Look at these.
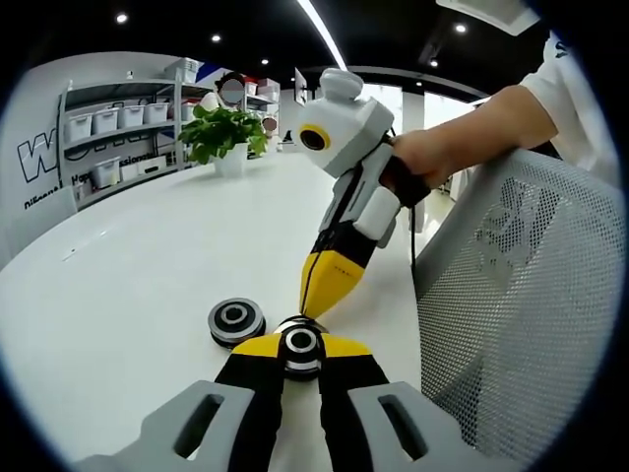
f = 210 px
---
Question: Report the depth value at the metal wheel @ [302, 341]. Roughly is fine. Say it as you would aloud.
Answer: one hundred eighteen millimetres

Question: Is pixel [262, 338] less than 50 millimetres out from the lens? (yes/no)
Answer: no

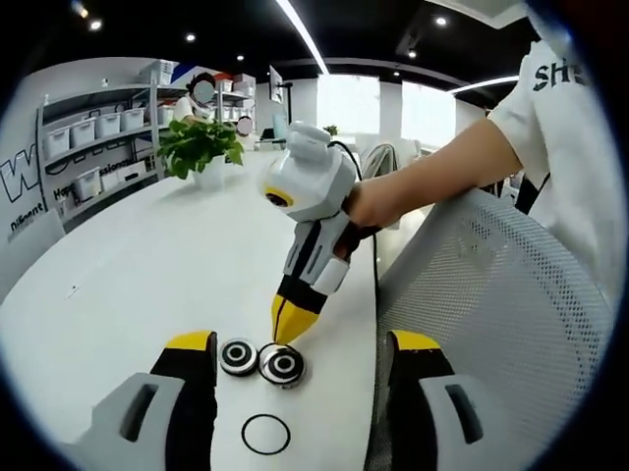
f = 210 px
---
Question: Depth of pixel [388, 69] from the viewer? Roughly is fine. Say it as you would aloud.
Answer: three thousand seven hundred seventy-seven millimetres

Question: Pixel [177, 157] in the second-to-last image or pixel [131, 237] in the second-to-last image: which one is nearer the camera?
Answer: pixel [131, 237] in the second-to-last image

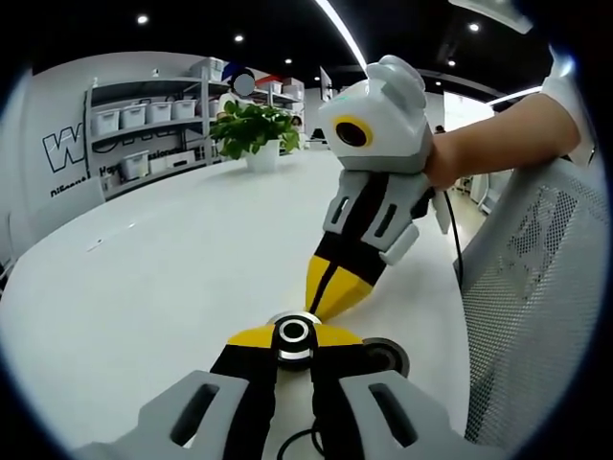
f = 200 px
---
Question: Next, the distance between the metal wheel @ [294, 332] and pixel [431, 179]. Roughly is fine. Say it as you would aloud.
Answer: one hundred fifty-eight millimetres

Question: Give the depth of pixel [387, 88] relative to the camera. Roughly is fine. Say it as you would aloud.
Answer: ninety-four millimetres

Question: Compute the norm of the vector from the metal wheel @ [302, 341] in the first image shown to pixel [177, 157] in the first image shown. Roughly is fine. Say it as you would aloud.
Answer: two thousand six hundred ninety millimetres

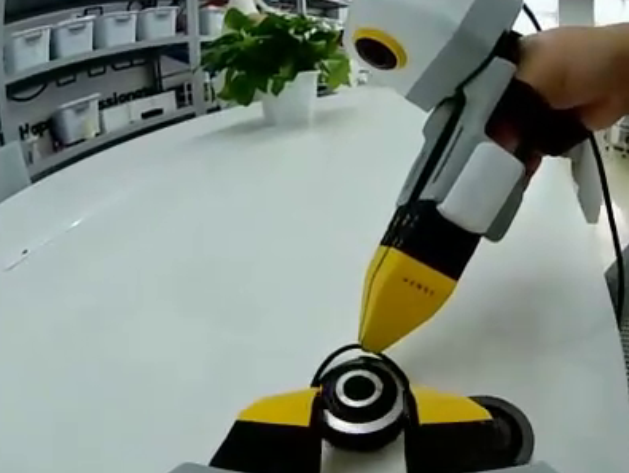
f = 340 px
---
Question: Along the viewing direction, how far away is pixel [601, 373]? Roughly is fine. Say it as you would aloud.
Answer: one hundred nineteen millimetres

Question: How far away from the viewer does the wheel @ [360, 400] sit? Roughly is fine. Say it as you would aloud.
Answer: one hundred twenty millimetres

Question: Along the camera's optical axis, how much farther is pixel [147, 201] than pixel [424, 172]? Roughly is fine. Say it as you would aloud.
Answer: two hundred fifty-three millimetres

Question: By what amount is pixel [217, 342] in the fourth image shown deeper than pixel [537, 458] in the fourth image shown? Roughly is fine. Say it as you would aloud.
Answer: ninety millimetres

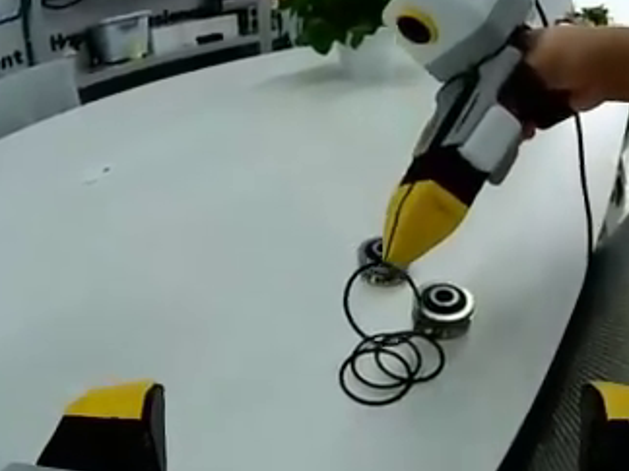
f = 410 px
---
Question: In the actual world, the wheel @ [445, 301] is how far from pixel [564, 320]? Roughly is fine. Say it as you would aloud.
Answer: ninety-one millimetres

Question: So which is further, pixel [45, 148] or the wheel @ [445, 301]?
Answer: pixel [45, 148]

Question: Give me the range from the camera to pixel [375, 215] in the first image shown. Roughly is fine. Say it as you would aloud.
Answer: one hundred twenty-three millimetres

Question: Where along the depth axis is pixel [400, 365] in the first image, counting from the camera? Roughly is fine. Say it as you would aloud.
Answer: one hundred seventeen millimetres

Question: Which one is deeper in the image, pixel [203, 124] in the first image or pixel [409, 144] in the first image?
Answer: pixel [203, 124] in the first image

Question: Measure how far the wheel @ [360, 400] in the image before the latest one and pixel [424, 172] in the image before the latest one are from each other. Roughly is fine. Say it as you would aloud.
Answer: one hundred eight millimetres

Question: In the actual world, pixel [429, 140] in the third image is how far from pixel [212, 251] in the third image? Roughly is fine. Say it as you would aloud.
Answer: two hundred sixty-one millimetres

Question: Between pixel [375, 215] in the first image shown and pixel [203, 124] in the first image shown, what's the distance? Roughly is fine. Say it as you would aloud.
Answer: seven hundred sixty-seven millimetres

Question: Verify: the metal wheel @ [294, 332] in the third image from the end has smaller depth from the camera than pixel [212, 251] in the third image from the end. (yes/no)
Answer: yes

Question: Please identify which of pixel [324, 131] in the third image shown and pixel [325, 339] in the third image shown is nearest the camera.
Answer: pixel [325, 339] in the third image shown

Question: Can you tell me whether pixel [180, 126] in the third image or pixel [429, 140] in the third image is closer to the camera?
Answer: pixel [429, 140] in the third image

